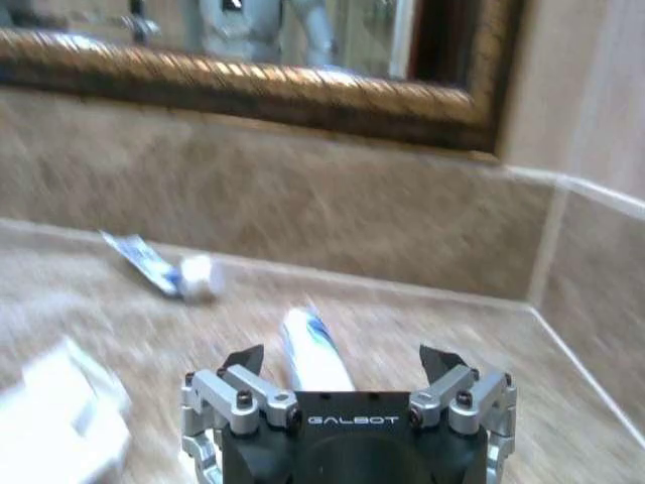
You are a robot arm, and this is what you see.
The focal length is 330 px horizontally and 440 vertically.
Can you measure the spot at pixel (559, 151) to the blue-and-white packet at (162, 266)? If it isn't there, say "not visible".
45.5 centimeters

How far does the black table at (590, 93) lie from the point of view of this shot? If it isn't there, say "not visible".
not visible

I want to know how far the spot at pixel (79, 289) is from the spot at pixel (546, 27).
52.8 centimeters

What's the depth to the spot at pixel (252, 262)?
41.2 centimeters

